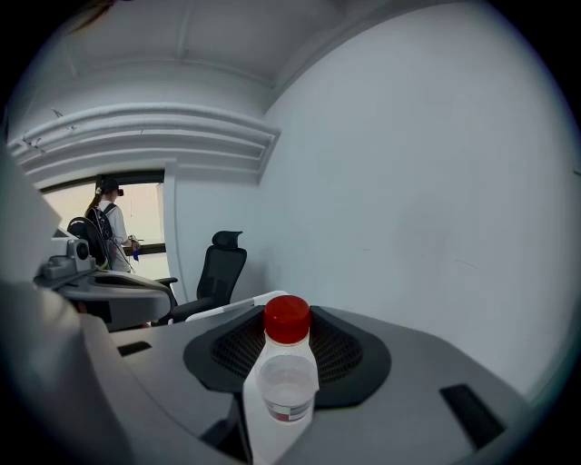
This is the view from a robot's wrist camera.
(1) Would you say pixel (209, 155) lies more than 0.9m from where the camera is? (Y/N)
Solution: Y
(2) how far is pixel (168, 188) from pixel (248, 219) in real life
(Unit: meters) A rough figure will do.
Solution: Somewhere around 0.91m.
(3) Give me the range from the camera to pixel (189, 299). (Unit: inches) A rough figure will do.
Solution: That's 50in.
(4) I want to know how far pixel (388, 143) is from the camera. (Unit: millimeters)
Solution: 482mm from the camera.
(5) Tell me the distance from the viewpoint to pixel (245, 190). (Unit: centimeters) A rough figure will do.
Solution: Maybe 150cm.
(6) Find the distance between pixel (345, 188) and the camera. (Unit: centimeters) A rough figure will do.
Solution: The camera is 70cm from pixel (345, 188).
